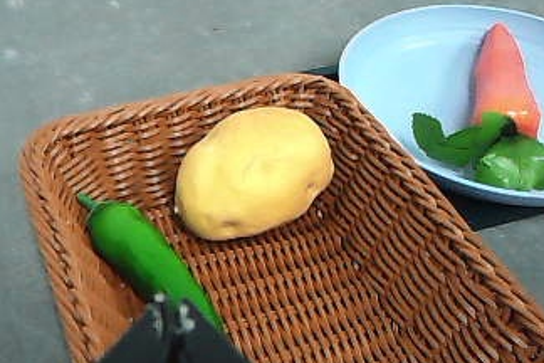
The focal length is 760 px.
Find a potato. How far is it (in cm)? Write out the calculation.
Position in the image: (257, 170)
Edges: (176, 199), (327, 143)
Size in pixels = sqrt((327 - 176)^2 + (199 - 143)^2) = 161 px
Physical size: about 8.6 cm
Distance from the camera = focal length * physical size / size in pixels = 760 * 8.6 / 161 = 40.6 cm
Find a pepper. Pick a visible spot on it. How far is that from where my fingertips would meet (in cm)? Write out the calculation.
Where the fingertips would meet: pixel (178, 354), depth: about 12.3 cm
Pepper: pixel (128, 241), depth: about 38.4 cm
Ahead = object depth - fingertip depth = 38.4 - 12.3 = 26.1 cm
Right of the fingertips: about -2.3 cm
Down from the fingertips: about 0.6 cm
Straight-line distance = sqrt(ahead^2 + right^2 + down^2) = sqrt(26.1^2 + (-2.3)^2 + 0.6^2) = 26.2 cm
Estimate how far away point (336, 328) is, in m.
0.38
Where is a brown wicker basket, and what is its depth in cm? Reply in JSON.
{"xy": [373, 308], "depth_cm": 39.0}
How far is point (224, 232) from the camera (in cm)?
39.7
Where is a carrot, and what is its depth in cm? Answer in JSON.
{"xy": [501, 84], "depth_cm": 51.1}
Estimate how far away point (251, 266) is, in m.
0.41
